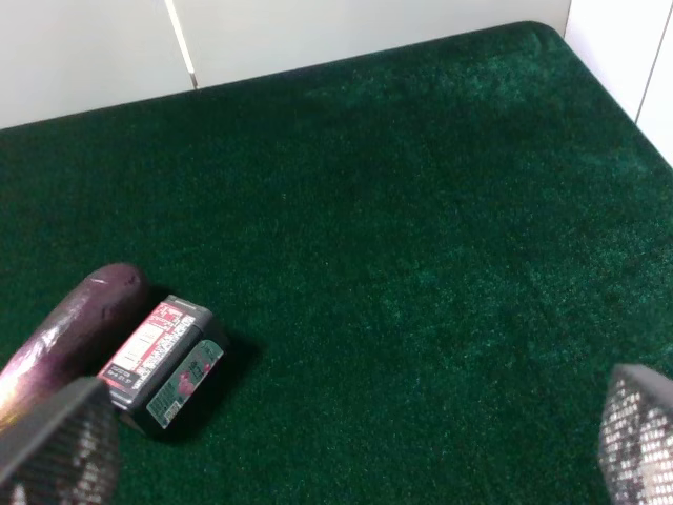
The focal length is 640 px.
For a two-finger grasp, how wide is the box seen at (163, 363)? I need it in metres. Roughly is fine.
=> 0.06 m.
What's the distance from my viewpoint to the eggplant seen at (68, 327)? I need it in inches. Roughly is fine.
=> 17 in.
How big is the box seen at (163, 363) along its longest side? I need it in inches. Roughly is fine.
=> 3 in.
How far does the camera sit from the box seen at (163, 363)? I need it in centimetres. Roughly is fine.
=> 40 cm.
